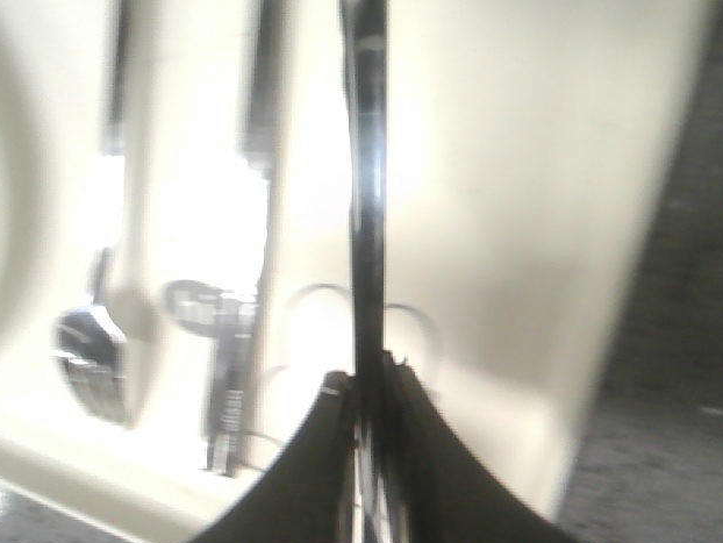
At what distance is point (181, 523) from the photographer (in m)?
0.203

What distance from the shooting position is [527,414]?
0.549ft

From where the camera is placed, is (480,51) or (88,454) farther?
(88,454)

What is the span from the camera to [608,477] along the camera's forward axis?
167 mm

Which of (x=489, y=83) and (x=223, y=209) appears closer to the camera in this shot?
(x=489, y=83)

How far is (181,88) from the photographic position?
0.171m

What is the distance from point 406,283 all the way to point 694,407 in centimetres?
8.4

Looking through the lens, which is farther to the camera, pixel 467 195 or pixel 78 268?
pixel 78 268

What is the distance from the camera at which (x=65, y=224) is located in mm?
190

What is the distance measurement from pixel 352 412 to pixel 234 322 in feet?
0.316

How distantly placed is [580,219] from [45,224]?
0.550ft

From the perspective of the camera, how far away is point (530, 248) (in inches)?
6.17

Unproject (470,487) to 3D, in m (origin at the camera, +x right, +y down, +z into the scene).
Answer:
(0.014, 0.027, 0.073)

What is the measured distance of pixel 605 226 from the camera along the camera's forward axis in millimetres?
149

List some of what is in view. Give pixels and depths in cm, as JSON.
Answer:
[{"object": "spoon", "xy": [367, 200], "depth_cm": 11.9}]

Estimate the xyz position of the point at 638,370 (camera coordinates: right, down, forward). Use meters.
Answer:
(0.076, 0.027, 0.158)

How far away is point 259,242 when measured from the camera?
0.577 feet

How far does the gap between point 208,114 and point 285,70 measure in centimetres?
2.7
